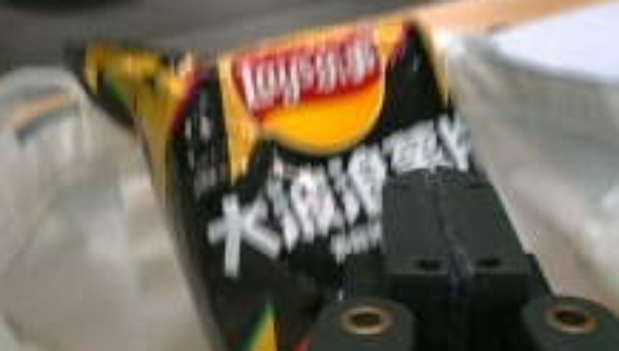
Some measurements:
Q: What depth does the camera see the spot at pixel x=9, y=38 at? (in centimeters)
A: 169.1 cm.
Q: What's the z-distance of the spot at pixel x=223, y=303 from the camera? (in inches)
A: 7.9 in.
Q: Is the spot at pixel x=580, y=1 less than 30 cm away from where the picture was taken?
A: No.
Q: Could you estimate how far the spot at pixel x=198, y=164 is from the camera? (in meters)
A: 0.200 m.
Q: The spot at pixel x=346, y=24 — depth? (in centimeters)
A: 174.3 cm.
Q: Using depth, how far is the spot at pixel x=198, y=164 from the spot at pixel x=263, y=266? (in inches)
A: 1.5 in.
